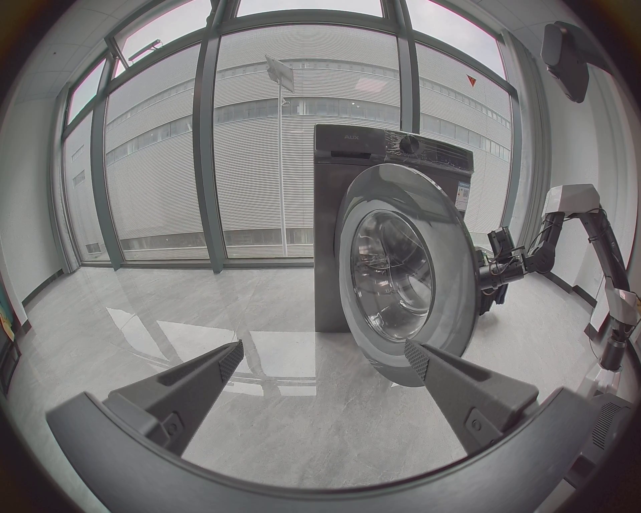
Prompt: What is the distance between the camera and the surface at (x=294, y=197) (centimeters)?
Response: 122.6

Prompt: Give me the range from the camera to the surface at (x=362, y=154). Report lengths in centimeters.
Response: 46.3

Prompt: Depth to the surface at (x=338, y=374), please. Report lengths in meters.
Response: 0.589

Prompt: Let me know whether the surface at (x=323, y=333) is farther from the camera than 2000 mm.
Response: No.

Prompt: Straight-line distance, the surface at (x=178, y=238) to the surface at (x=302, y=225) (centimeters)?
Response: 114.5

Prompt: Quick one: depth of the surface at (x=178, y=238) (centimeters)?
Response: 128.8

